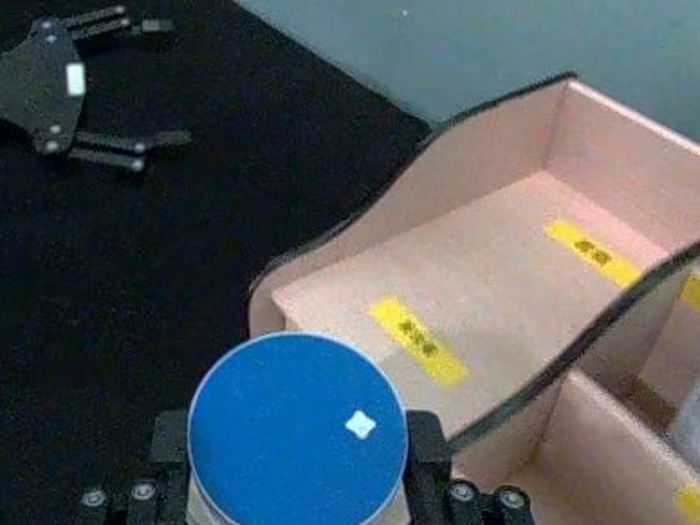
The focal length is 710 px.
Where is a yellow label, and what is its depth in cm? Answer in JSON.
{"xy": [390, 313], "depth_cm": 30.6}
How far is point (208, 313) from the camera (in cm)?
42.0
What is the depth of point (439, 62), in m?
0.540
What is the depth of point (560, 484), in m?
0.277
